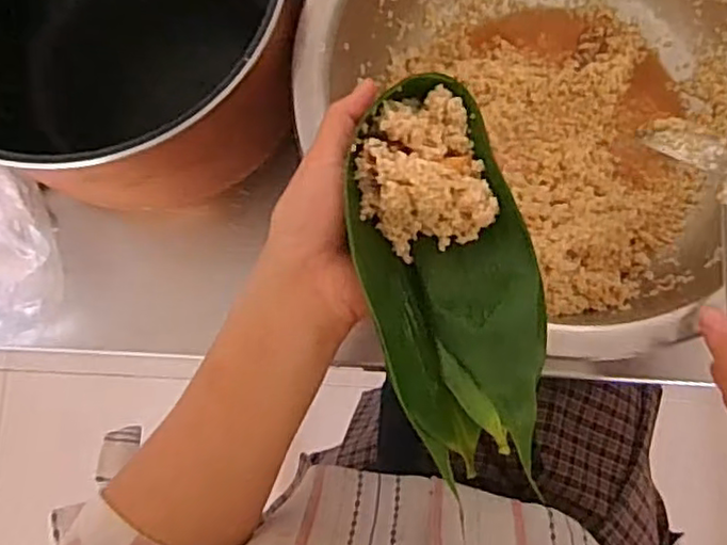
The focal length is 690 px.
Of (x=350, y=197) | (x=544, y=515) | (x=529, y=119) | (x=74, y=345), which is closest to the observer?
(x=350, y=197)

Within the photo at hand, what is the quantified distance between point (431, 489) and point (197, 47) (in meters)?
0.366

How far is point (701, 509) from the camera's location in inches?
39.27

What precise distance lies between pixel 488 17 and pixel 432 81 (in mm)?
201

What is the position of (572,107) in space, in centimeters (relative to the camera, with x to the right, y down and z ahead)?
(15.1, -11.9, 47.9)

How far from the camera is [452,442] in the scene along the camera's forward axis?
0.921 feet

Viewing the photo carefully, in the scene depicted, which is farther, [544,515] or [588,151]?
[588,151]

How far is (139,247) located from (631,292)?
0.380m

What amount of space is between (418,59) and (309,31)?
0.326 ft

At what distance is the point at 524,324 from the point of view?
0.287 meters

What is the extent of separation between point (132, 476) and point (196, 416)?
4.6 centimetres

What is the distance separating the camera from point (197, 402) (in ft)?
1.065

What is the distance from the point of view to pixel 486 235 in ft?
1.081

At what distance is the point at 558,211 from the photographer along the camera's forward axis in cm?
42.8

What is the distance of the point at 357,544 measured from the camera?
0.333 meters

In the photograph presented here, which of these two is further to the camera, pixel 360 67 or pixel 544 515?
pixel 360 67

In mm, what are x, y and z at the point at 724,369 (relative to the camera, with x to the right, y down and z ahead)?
(173, 46, 306)

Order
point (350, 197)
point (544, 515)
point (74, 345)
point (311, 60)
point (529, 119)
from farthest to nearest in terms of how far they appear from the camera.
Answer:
point (74, 345), point (529, 119), point (311, 60), point (544, 515), point (350, 197)

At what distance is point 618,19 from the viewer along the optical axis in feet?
1.611

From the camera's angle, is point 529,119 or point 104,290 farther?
point 104,290

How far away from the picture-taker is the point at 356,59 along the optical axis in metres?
0.451

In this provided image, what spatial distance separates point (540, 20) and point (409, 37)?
0.330 feet

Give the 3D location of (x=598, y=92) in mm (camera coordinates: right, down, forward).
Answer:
(170, -129, 477)
